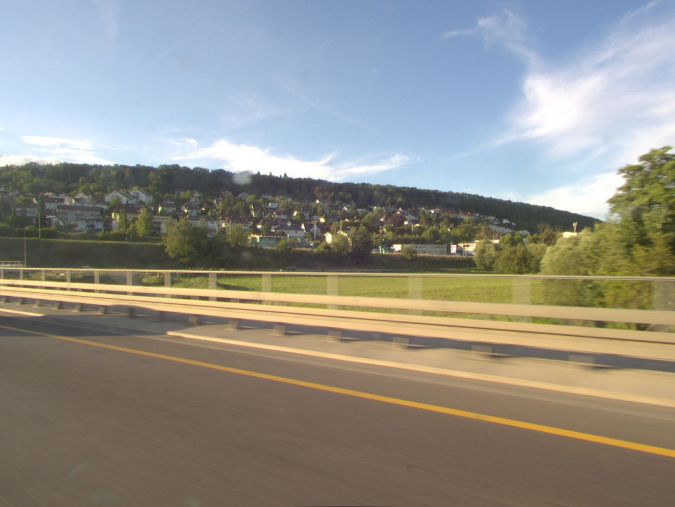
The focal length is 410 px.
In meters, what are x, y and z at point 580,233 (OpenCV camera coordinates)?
(27.19, -2.16, 46.03)

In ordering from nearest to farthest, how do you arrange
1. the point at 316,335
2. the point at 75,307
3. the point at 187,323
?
the point at 316,335, the point at 187,323, the point at 75,307

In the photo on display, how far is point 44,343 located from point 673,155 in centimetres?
4515

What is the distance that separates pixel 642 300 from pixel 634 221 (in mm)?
7122

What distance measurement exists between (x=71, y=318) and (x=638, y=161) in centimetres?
4370

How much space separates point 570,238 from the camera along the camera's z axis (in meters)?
44.3

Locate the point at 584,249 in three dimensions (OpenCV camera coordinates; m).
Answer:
(24.57, -0.35, 40.99)

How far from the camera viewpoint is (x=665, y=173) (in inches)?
1408

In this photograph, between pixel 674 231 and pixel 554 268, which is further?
pixel 554 268

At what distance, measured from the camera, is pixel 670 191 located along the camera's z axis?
1399 inches

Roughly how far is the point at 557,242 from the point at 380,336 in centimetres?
4430

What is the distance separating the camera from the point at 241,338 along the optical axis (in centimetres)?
823

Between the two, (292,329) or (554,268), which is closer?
(292,329)

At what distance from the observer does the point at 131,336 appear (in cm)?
879

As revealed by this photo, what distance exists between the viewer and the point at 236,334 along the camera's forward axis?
28.0 feet

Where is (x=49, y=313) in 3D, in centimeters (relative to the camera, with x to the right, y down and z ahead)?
(-839, 169, 1214)

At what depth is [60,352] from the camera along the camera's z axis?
7.14 metres

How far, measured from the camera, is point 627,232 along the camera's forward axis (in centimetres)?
3345

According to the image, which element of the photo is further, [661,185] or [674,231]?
[661,185]

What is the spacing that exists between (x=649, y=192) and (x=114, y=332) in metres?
42.8

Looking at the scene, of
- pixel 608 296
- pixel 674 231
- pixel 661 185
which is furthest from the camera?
pixel 661 185

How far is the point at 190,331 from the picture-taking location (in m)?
8.93

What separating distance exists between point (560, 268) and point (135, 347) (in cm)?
4448
